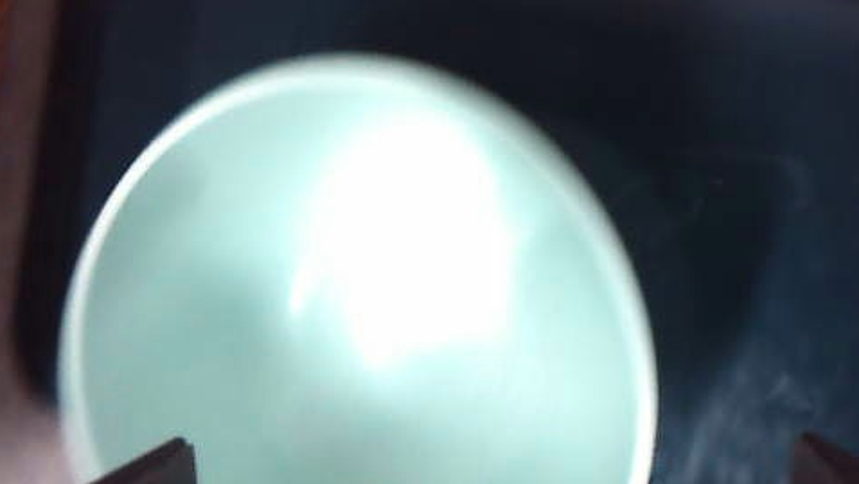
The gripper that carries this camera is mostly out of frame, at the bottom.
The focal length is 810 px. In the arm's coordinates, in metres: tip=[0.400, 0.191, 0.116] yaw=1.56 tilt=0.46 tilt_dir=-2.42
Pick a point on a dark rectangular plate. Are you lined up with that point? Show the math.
Dark rectangular plate: pixel (838, 200)
Where the gripper would land: (583, 391)
Gap right in the picture ≈ 0.054 m
Gap up in the picture ≈ 0.043 m
Picture right, in the arm's axes = (cos(yaw), sin(yaw)) = (cos(1.56), sin(1.56)) = (0.011, 1.000)
Picture up, in the arm's axes = (-sin(yaw), cos(yaw)) = (-1.000, 0.011)
Move = gap right · picture right + gap up · picture up = 0.054 · (0.011, 1.000) + 0.043 · (-1.000, 0.011) = (-0.042, 0.054) m
Target = tip + move = (0.400, 0.191) + (-0.042, 0.054) = (0.358, 0.245) m
Length of the move = √((-0.042)² + 0.054²) = 0.068 m
Lined up (within 0.02 m)? 0.068 ≥ 0.02, so no
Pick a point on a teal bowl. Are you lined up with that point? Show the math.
Teal bowl: pixel (354, 376)
Where the gripper would land: (583, 391)
Gap right in the picture ≈ -0.063 m
Gap up in the picture ≈ -0.003 m
Picture right, in the arm's axes = (cos(yaw), sin(yaw)) = (cos(1.56), sin(1.56)) = (0.011, 1.000)
Picture up, in the arm's axes = (-sin(yaw), cos(yaw)) = (-1.000, 0.011)
Move = gap right · picture right + gap up · picture up = -0.063 · (0.011, 1.000) + (-0.003) · (-1.000, 0.011) = (0.002, -0.063) m
Target = tip + move = (0.400, 0.191) + (0.002, -0.063) = (0.402, 0.128) m
Length of the move = √(0.002² + (-0.063)²) = 0.063 m
Lined up (within 0.02 m)? 0.063 ≥ 0.02, so no
